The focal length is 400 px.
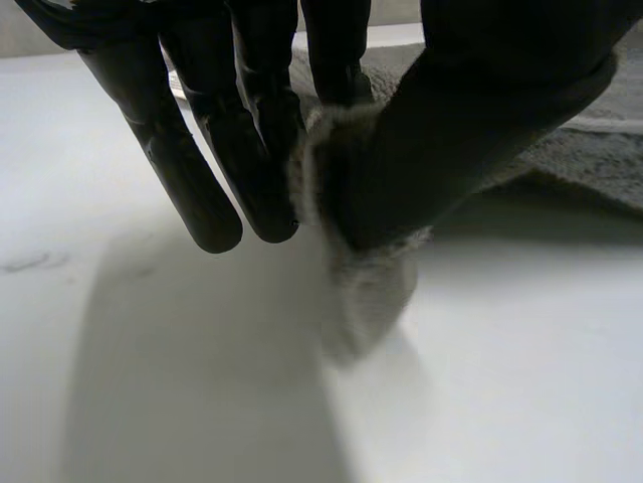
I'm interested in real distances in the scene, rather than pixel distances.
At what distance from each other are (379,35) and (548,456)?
0.651 m

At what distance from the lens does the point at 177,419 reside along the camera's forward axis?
0.379ft

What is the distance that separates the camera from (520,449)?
0.110 meters

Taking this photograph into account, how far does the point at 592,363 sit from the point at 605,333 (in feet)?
0.052

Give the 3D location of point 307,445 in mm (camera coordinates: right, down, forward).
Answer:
(-4, 56, 110)

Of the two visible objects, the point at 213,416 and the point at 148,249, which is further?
the point at 148,249

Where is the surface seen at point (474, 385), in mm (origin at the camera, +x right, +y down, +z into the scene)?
(48, 44, 123)

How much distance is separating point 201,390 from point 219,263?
56 mm

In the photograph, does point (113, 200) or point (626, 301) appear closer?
point (626, 301)

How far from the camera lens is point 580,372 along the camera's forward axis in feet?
0.421

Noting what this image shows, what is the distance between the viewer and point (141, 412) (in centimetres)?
11.7

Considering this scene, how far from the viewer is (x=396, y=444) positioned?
0.111 m

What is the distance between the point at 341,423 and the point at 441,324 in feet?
0.164

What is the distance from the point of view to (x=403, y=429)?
4.47 inches

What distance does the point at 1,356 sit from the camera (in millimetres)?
131

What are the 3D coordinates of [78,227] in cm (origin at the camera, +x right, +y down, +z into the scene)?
(-11.6, -0.8, 18.6)

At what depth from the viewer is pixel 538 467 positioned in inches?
4.20

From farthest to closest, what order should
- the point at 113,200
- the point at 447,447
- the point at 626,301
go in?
the point at 113,200
the point at 626,301
the point at 447,447

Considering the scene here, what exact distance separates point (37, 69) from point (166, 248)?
1.551ft

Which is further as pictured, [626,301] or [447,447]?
[626,301]

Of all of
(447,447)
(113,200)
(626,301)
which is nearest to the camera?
(447,447)

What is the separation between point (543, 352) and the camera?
0.437 ft

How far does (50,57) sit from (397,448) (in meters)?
0.682
